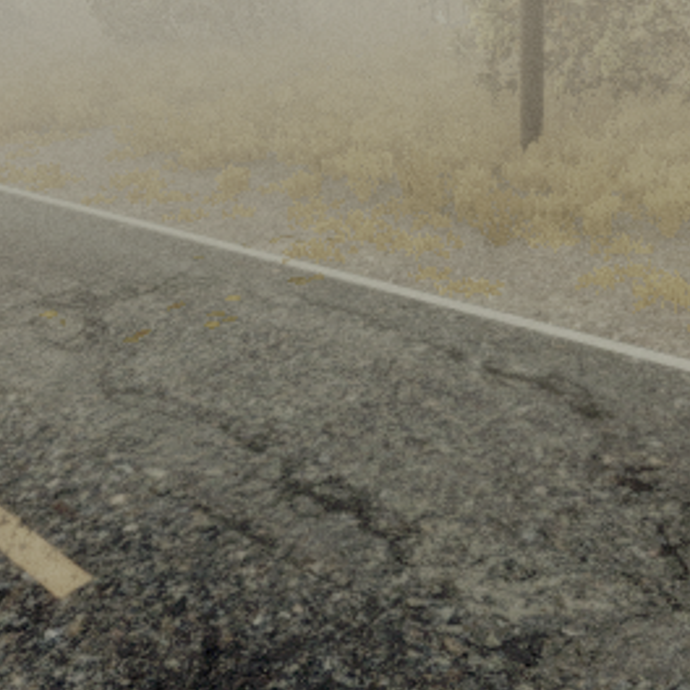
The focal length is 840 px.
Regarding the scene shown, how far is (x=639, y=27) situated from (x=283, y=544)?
995cm

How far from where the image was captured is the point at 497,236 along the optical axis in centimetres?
844

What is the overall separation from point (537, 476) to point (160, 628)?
2.03m

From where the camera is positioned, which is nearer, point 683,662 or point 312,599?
point 683,662

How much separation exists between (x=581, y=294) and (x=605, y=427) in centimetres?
247

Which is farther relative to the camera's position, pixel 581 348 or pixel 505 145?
pixel 505 145

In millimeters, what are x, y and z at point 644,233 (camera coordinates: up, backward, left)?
(1134, -8107, -3059)

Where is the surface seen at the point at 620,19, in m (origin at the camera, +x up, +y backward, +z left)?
(4.83, -11.84, -4.10)

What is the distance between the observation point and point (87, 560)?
4.69 m

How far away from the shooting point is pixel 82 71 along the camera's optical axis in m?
22.3

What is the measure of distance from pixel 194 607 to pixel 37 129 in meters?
15.8

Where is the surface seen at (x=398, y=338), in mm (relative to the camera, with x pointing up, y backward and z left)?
(49, -6514, -451)

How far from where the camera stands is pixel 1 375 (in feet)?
23.0

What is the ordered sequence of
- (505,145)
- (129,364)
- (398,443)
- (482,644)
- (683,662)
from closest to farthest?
(683,662), (482,644), (398,443), (129,364), (505,145)

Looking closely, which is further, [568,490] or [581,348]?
[581,348]

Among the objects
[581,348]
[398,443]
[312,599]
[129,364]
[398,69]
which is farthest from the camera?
[398,69]

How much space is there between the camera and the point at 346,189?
1115 centimetres

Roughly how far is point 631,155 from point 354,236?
3963mm

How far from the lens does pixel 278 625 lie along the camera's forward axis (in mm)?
3950

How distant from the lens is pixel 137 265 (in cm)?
904

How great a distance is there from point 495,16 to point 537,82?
296cm

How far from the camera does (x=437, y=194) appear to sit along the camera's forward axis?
9.32 metres

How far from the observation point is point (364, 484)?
4799mm
